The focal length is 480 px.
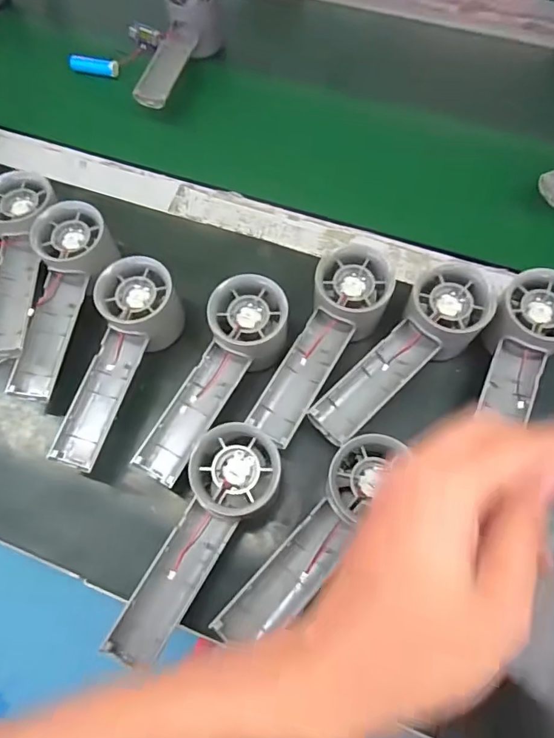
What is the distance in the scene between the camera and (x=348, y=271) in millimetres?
361

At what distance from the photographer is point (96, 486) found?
352mm

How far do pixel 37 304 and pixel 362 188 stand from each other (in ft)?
2.476

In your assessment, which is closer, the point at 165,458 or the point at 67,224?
the point at 165,458

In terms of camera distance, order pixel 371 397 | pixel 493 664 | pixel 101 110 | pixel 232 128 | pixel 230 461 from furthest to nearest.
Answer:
1. pixel 232 128
2. pixel 101 110
3. pixel 371 397
4. pixel 230 461
5. pixel 493 664

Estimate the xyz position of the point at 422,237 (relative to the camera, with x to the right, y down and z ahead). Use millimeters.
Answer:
(289, -263, 947)

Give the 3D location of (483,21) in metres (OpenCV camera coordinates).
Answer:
(0.234, -0.394, 0.536)

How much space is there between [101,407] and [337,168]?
78.8 centimetres

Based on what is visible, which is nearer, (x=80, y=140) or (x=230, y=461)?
(x=230, y=461)

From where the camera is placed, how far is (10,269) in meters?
0.383

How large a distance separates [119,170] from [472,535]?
17.45 inches

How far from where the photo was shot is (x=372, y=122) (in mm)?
908

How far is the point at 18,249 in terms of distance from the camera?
1.275 feet

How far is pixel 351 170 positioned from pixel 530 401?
74.7 centimetres

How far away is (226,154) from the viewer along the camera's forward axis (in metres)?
0.934

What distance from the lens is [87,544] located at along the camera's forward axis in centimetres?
33.3

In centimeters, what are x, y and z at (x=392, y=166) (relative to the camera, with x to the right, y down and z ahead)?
(22.5, -39.6, 92.5)

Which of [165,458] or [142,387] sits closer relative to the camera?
[165,458]

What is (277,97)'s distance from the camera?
90.8 cm

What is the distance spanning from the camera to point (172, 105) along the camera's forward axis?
851 millimetres

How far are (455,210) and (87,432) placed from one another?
0.819 m

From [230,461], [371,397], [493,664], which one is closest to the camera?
[493,664]

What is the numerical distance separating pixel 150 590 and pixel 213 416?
0.117 metres
